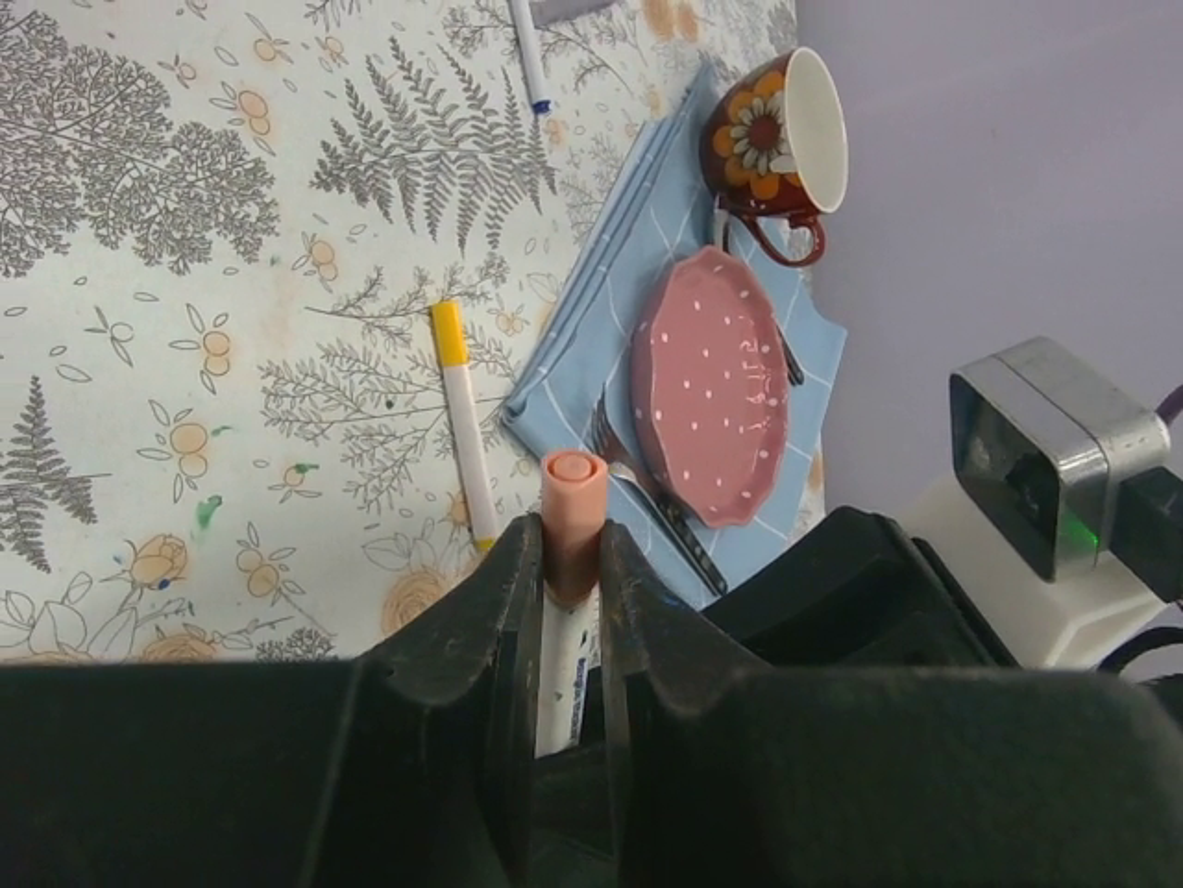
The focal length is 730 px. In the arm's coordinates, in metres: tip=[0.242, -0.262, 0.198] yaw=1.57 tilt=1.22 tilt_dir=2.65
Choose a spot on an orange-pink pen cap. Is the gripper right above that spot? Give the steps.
Orange-pink pen cap: pixel (573, 496)
Going straight down, the gripper lands at: (180, 528)
Offset right in the picture ≈ -0.014 m (as if seen from straight overhead; perspective puts the point's pixel right of the landing spot)
Offset up in the picture ≈ 0.007 m
Picture right, in the arm's axes = (cos(yaw), sin(yaw)) = (cos(1.57), sin(1.57)) = (0.001, 1.000)
Picture up, in the arm's axes = (-sin(yaw), cos(yaw)) = (-1.000, 0.001)
Move = offset right × picture right + offset up × picture up = -0.014 × (0.001, 1.000) + 0.007 × (-1.000, 0.001) = (-0.007, -0.014) m
Target = tip + move = (0.242, -0.262) + (-0.007, -0.014) = (0.235, -0.276) m
Distance to move = √((-0.007)² + (-0.014)²) = 0.016 m
Lined up (within 0.02 m)? 0.016 < 0.02, so yes
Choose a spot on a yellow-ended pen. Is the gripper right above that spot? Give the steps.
Yellow-ended pen: pixel (459, 417)
Going straight down, the gripper lands at: (180, 528)
Offset right in the picture ≈ 0.121 m
Offset up in the picture ≈ 0.053 m
Picture right, in the arm's axes = (cos(yaw), sin(yaw)) = (cos(1.57), sin(1.57)) = (0.001, 1.000)
Picture up, in the arm's axes = (-sin(yaw), cos(yaw)) = (-1.000, 0.001)
Move = offset right × picture right + offset up × picture up = 0.121 × (0.001, 1.000) + 0.053 × (-1.000, 0.001) = (-0.053, 0.121) m
Target = tip + move = (0.242, -0.262) + (-0.053, 0.121) = (0.189, -0.141) m
Distance to move = √((-0.053)² + 0.121²) = 0.132 m
Lined up (within 0.02 m)? 0.132 ≥ 0.02, so no
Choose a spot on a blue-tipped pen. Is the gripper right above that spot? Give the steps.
Blue-tipped pen: pixel (531, 56)
Going straight down, the gripper lands at: (180, 528)
Offset right in the picture ≈ 0.159 m
Offset up in the picture ≈ 0.256 m
Picture right, in the arm's axes = (cos(yaw), sin(yaw)) = (cos(1.57), sin(1.57)) = (0.001, 1.000)
Picture up, in the arm's axes = (-sin(yaw), cos(yaw)) = (-1.000, 0.001)
Move = offset right × picture right + offset up × picture up = 0.159 × (0.001, 1.000) + 0.256 × (-1.000, 0.001) = (-0.256, 0.159) m
Target = tip + move = (0.242, -0.262) + (-0.256, 0.159) = (-0.014, -0.103) m
Distance to move = √((-0.256)² + 0.159²) = 0.301 m
Lined up (within 0.02 m)? 0.301 ≥ 0.02, so no
